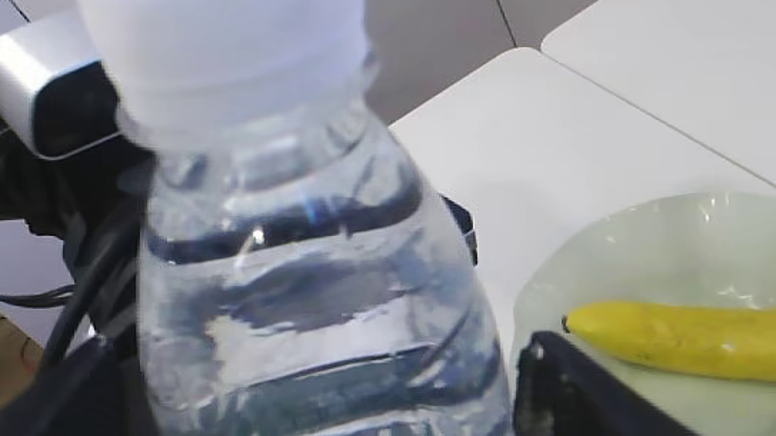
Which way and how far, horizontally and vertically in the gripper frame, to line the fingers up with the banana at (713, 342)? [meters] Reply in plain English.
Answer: Aligning the claw with the banana at (713, 342) in the tool frame takes 0.243 meters to the right and 0.176 meters down.
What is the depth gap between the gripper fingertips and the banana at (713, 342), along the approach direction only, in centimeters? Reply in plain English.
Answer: Along where the gripper points, the separation between its tips and the banana at (713, 342) is 24.6 centimeters.
